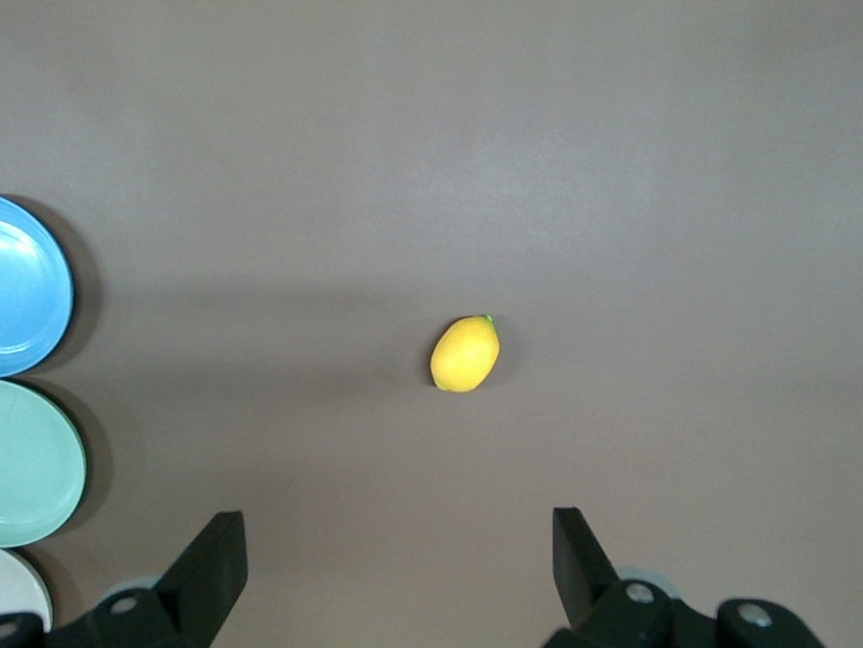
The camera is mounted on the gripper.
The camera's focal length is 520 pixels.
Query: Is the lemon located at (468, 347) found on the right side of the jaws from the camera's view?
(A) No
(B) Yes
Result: B
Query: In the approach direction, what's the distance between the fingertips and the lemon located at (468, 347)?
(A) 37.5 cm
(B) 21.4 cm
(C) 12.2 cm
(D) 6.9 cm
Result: A
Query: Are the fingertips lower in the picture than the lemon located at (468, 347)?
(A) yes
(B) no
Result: A
